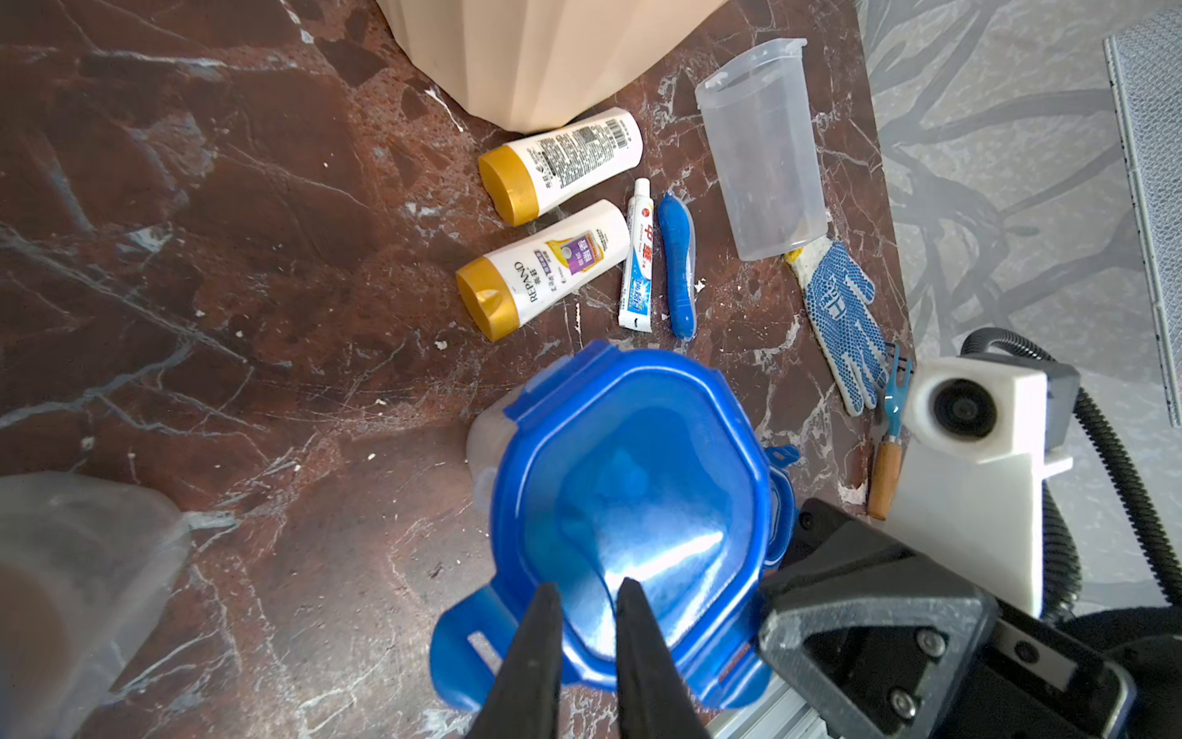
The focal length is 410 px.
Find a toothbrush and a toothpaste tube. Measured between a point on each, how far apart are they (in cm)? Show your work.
Toothbrush: pixel (675, 217), depth ≈ 32.3 cm
Toothpaste tube: pixel (638, 265), depth ≈ 30.1 cm
Difference across the image ≈ 5.1 cm
Depth difference = 32.3 - 30.1 = 2.2 cm
Distance = √(difference across the image² + depth difference²) = √(5.1² + 2.2²) = 5.6 cm
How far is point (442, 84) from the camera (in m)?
0.236
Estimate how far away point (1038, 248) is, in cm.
51.6
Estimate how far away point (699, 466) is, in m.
0.118
